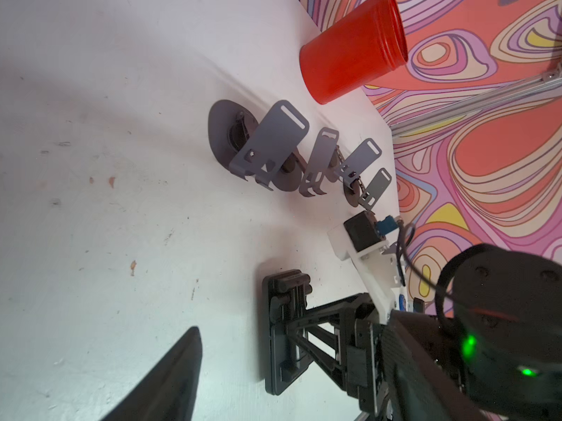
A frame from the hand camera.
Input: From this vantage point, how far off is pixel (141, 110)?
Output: 20.3 centimetres
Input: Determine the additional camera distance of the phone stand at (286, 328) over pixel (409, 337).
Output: 17.6 centimetres
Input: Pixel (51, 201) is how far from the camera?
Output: 15.4 centimetres
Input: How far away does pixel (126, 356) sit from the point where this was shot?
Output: 17.5 centimetres
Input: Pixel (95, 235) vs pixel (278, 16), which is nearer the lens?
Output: pixel (95, 235)
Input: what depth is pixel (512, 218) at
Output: 64.4 centimetres
